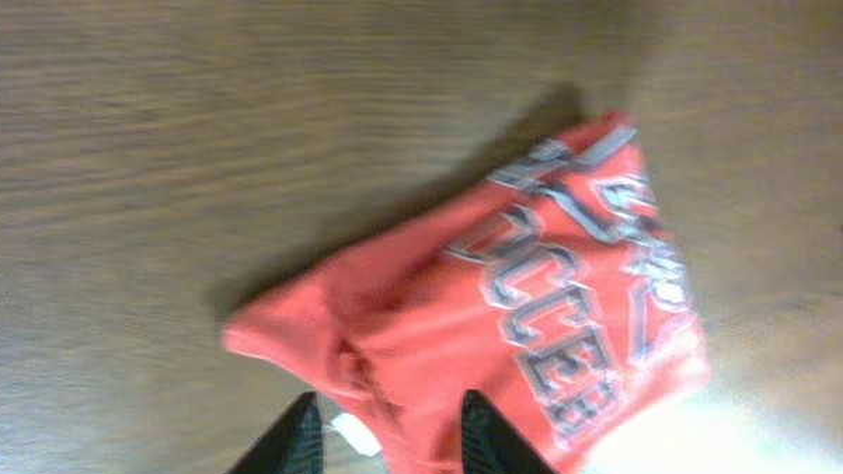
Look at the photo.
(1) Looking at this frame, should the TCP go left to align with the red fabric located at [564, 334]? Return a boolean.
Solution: false
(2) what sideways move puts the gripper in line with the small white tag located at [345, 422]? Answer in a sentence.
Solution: For the fingers to line up with the small white tag located at [345, 422], the hand should shift 2.8 cm to the left.
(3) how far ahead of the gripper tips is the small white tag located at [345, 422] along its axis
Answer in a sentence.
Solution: Depth-wise, along the approach, the small white tag located at [345, 422] lies in front of the fingers by 12.1 cm.
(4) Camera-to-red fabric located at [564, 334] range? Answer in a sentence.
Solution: From where the picture was taken, the red fabric located at [564, 334] is about 25.1 cm away.
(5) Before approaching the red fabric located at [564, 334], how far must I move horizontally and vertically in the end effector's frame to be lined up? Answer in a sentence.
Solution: It's 9.3 cm to the right and 7.8 cm down in the gripper's frame.
